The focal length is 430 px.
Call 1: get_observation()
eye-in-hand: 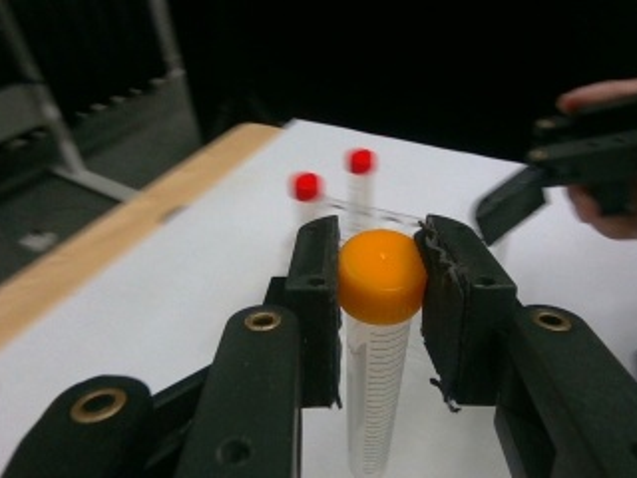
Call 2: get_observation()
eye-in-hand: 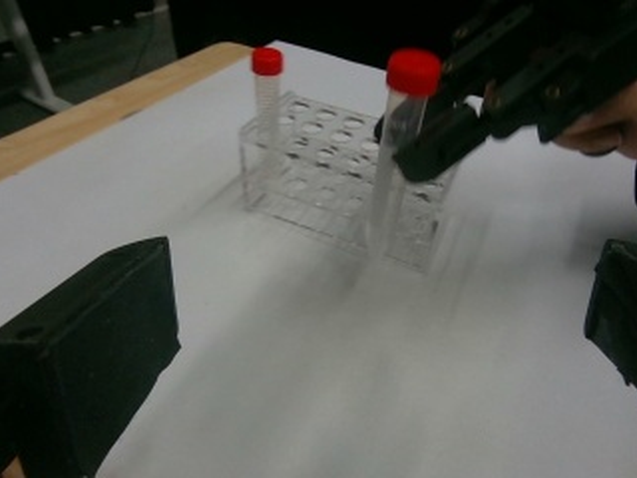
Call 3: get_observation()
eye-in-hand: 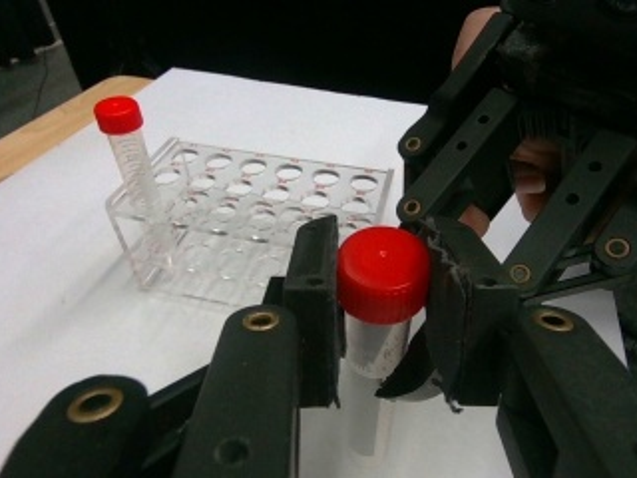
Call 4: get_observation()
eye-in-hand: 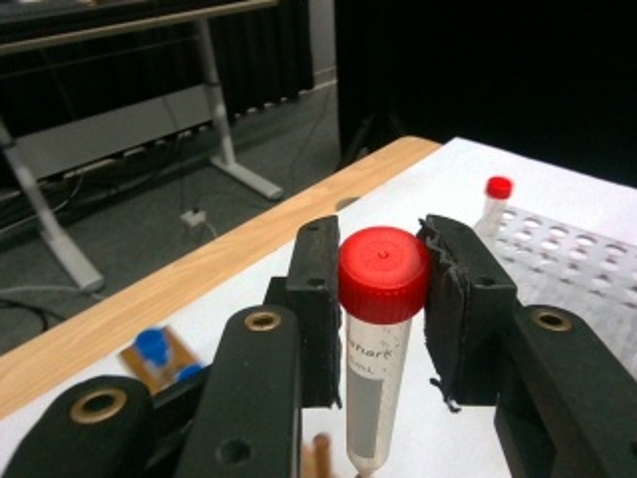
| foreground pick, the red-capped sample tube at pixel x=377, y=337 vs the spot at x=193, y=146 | The red-capped sample tube at pixel x=377, y=337 |
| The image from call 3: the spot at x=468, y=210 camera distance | 14.5 centimetres |
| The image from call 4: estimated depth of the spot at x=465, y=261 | 7.9 centimetres |
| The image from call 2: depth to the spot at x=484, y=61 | 20.1 centimetres |
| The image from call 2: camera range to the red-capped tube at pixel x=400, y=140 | 18.6 centimetres |
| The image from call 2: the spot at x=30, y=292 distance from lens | 28.9 centimetres |
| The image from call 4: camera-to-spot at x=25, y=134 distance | 156.2 centimetres |
